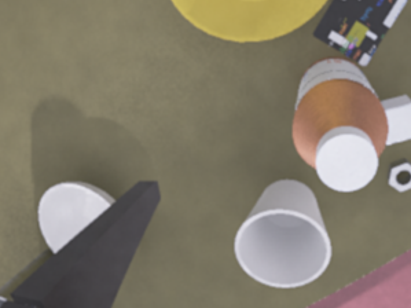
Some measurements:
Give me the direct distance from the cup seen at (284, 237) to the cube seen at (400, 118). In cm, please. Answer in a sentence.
The direct distance between the cup seen at (284, 237) and the cube seen at (400, 118) works out to 16.1 cm.
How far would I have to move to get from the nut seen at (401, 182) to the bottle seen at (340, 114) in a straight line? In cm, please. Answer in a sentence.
Measured point to point, the nut seen at (401, 182) and the bottle seen at (340, 114) are 18.2 cm apart.
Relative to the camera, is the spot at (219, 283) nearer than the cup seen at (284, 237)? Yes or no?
no
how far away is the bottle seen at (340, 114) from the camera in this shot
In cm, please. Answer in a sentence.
The camera sees the bottle seen at (340, 114) at a depth of 20.0 cm.
